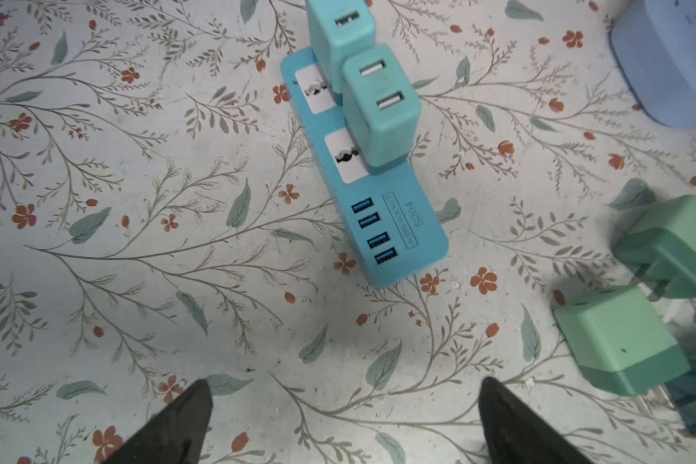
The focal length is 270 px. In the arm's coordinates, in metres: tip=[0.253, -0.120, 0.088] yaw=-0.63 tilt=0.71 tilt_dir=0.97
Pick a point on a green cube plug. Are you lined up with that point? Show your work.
Green cube plug: pixel (628, 354)
Going straight down, the gripper lands at: (344, 358)
Gap right in the image: about 0.153 m
Gap up in the image: about 0.004 m
Image right, in the arm's axes = (cos(yaw), sin(yaw)) = (cos(-0.63), sin(-0.63)) = (0.808, -0.589)
Image up, in the arm's axes = (-sin(yaw), cos(yaw)) = (0.589, 0.808)
Move = gap right * image right + gap up * image up = 0.153 * (0.808, -0.589) + 0.004 * (0.589, 0.808) = (0.126, -0.087) m
Target = tip + move = (0.253, -0.120) + (0.126, -0.087) = (0.379, -0.207) m
Length of the move = sqrt(0.126^2 + (-0.087)^2) = 0.153 m
Lined up (within 0.02 m)? 0.153 >= 0.02, so no
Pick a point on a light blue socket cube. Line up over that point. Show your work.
Light blue socket cube: pixel (382, 127)
Going straight down, the gripper lands at: (344, 358)
Gap right in the image: about 0.019 m
Gap up in the image: about 0.102 m
Image right, in the arm's axes = (cos(yaw), sin(yaw)) = (cos(-0.63), sin(-0.63)) = (0.808, -0.589)
Image up, in the arm's axes = (-sin(yaw), cos(yaw)) = (0.589, 0.808)
Move = gap right * image right + gap up * image up = 0.019 * (0.808, -0.589) + 0.102 * (0.589, 0.808) = (0.075, 0.071) m
Target = tip + move = (0.253, -0.120) + (0.075, 0.071) = (0.328, -0.049) m
Length of the move = sqrt(0.075^2 + 0.071^2) = 0.103 m
Already lined up (within 0.02 m)? 0.103 >= 0.02, so no
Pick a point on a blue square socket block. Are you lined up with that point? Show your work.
Blue square socket block: pixel (396, 234)
Going straight down, the gripper lands at: (344, 358)
Gap right in the image: about 0.031 m
Gap up in the image: about 0.067 m
Image right, in the arm's axes = (cos(yaw), sin(yaw)) = (cos(-0.63), sin(-0.63)) = (0.808, -0.589)
Image up, in the arm's axes = (-sin(yaw), cos(yaw)) = (0.589, 0.808)
Move = gap right * image right + gap up * image up = 0.031 * (0.808, -0.589) + 0.067 * (0.589, 0.808) = (0.065, 0.036) m
Target = tip + move = (0.253, -0.120) + (0.065, 0.036) = (0.318, -0.084) m
Length of the move = sqrt(0.065^2 + 0.036^2) = 0.074 m
Lined up (within 0.02 m)? 0.074 >= 0.02, so no
